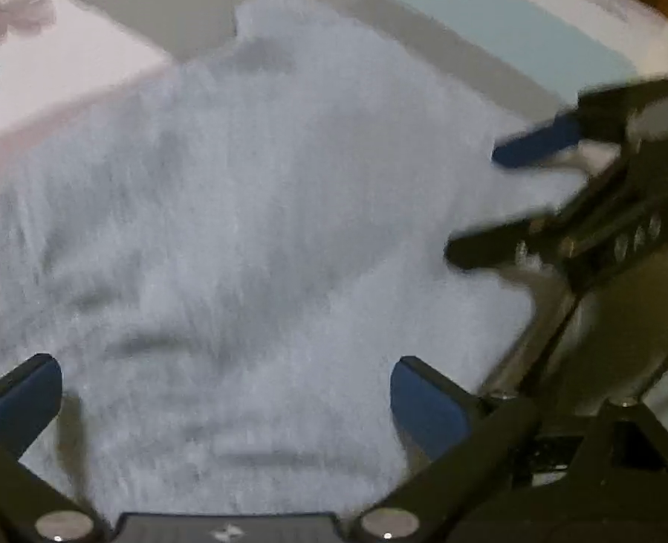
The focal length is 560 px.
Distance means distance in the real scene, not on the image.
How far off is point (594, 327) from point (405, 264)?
0.378 ft

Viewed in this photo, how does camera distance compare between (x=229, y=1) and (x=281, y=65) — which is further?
(x=229, y=1)

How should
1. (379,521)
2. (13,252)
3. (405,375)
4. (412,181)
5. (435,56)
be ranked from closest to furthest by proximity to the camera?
(379,521) < (405,375) < (13,252) < (412,181) < (435,56)

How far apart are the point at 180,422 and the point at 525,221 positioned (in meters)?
0.15

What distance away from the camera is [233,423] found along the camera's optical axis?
6.47 inches

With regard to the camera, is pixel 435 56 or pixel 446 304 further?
pixel 435 56

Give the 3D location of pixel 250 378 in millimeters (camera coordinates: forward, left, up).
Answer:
(180, 27, -36)

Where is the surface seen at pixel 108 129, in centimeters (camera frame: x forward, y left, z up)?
(21.5, 9.4, 6.0)

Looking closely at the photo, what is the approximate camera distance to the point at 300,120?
25.8 cm

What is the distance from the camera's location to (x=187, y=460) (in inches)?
5.93

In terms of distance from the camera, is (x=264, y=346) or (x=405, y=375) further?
(x=264, y=346)

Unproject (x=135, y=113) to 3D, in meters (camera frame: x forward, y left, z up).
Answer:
(0.232, 0.088, 0.072)

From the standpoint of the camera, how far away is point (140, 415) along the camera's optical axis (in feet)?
0.51

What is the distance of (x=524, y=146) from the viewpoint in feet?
0.99

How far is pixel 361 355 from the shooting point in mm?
196

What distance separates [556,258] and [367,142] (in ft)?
0.36

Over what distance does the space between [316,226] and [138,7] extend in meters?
0.31

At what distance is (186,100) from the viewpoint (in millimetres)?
252

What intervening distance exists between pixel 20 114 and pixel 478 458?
0.32 m

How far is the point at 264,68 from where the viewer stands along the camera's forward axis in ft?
0.99

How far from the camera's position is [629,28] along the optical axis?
1.951 ft

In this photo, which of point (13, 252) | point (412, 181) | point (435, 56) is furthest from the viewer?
point (435, 56)

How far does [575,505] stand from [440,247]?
182mm
